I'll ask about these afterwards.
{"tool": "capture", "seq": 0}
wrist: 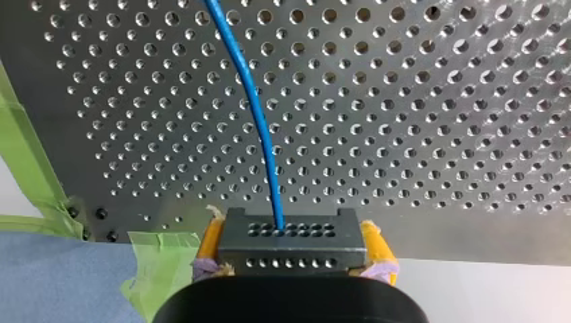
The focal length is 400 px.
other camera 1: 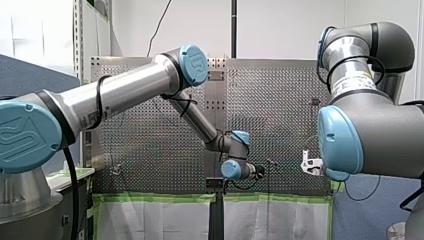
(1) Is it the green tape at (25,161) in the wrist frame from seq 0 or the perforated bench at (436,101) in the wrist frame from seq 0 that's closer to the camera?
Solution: The perforated bench
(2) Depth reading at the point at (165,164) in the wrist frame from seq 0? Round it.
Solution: 0.34 metres
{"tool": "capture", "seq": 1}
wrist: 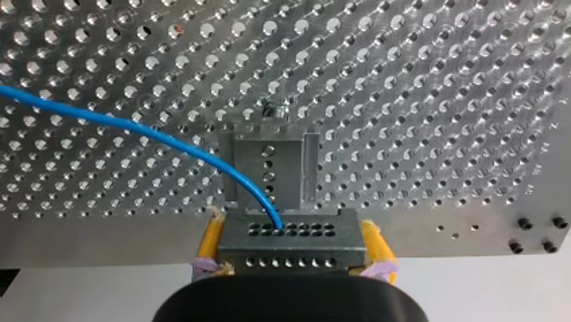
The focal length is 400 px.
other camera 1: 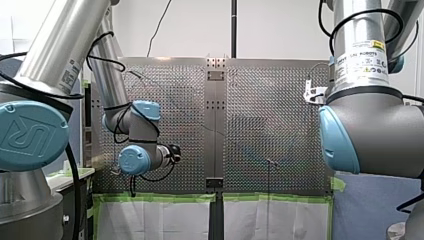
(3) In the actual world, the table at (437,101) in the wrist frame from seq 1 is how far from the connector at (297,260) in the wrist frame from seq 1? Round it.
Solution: 0.22 metres
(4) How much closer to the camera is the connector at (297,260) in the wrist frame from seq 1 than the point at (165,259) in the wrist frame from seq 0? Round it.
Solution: 0.30 metres
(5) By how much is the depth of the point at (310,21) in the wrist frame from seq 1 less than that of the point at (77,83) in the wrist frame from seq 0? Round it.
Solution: 0.04 metres
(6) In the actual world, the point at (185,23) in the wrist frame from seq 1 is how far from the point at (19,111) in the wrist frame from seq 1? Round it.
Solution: 0.14 metres
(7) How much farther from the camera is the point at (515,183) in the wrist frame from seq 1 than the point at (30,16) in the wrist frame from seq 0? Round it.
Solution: 0.06 metres
